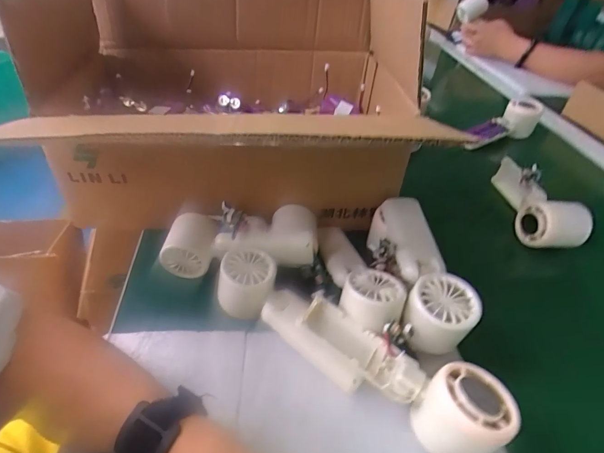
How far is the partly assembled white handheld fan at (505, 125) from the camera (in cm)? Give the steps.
Endpoints: (467, 130), (542, 114)
Actual size ≈ 14.5 cm
Apparent size = √((542 − 467)² + (130 − 114)²) = 77 px
Focal length ≈ 360 px
Distance from the camera = focal length × actual size / apparent size = 360 × 14.5 / 77 = 67.8 cm
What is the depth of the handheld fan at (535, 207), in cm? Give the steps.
Endpoints: (494, 173), (580, 245)
Actual size ≈ 15.4 cm
Apparent size = √((580 − 494)² + (245 − 173)²) = 112 px
Distance from the camera = focal length × actual size / apparent size = 360 × 15.4 / 112 = 49.5 cm
